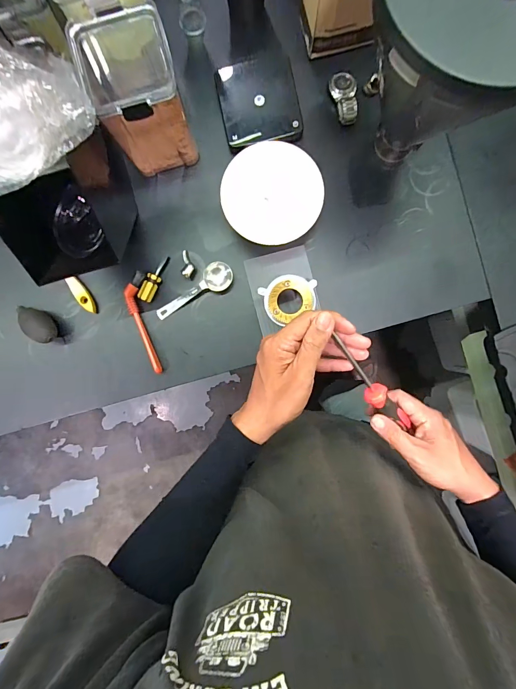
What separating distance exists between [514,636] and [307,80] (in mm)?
667

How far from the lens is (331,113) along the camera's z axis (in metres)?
0.53

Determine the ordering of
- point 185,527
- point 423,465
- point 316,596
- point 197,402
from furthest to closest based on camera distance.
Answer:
point 197,402
point 423,465
point 185,527
point 316,596

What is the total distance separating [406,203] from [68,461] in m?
1.63

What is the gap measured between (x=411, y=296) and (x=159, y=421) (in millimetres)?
1240

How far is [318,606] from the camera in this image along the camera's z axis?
19.8cm

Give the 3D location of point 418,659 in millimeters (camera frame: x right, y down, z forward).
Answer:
(81, 159, 171)

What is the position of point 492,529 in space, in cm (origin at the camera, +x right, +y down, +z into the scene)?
(24.7, 19.5, 35.4)

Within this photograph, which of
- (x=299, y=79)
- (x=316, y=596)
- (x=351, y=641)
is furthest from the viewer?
(x=299, y=79)

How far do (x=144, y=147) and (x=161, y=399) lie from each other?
1.13 meters

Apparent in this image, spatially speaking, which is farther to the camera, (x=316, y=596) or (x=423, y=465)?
(x=423, y=465)

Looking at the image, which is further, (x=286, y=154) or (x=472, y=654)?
(x=286, y=154)

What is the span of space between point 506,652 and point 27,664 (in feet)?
0.94

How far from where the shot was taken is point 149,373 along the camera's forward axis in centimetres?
53.9

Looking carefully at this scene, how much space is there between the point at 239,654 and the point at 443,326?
4.731 feet

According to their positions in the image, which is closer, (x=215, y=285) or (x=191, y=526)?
(x=191, y=526)

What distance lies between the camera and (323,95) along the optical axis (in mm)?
525

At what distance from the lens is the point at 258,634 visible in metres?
0.19

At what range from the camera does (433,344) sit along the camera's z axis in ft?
4.67

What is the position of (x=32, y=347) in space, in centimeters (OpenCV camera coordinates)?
(-36.3, 0.5, 54.2)

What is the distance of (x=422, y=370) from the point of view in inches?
55.75

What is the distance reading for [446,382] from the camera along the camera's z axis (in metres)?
1.43

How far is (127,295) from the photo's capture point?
0.53 m
